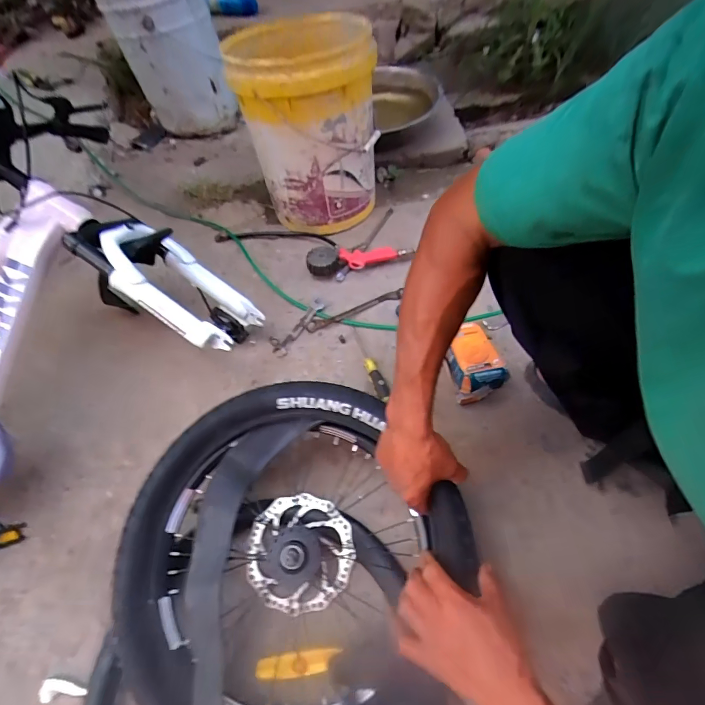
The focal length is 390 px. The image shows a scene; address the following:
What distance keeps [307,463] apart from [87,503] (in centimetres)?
37.3

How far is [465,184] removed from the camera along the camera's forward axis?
0.377 metres

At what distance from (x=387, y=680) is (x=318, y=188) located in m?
0.878

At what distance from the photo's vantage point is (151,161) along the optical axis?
1.295 metres

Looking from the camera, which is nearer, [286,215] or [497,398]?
[497,398]

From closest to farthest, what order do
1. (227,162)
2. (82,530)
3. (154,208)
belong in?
(82,530), (154,208), (227,162)

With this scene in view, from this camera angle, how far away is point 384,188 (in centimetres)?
107.7

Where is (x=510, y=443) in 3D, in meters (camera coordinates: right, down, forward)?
(0.267, 0.153, 0.655)

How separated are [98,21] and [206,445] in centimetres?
202.3

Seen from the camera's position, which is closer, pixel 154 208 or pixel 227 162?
pixel 154 208

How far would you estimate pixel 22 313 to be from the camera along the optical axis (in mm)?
650

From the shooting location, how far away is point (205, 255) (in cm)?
98.1

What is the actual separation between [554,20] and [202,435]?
5.405 ft

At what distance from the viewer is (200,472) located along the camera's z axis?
54.5 cm

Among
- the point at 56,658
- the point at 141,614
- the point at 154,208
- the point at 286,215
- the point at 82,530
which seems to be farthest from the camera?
the point at 154,208

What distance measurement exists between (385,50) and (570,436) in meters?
1.516

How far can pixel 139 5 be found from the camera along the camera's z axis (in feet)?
3.665

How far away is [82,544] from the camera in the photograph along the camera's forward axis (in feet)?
2.010

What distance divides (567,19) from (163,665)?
6.179 ft

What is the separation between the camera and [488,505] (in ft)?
2.047

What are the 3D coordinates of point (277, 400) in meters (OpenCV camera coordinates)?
(-0.107, 0.068, 0.552)

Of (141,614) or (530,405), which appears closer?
(141,614)

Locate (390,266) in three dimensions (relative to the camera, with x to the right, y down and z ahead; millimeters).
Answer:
(87, -196, 884)
